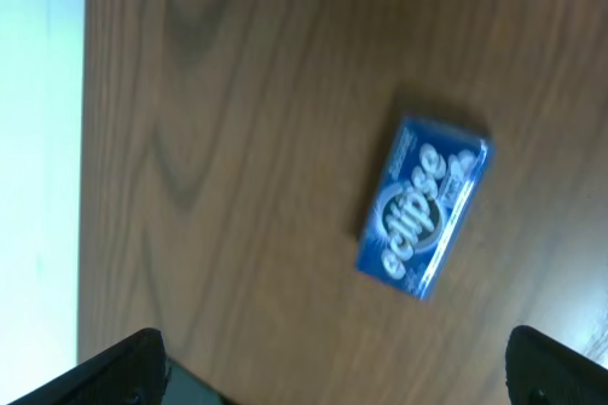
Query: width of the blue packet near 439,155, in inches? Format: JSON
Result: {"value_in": 1.5}
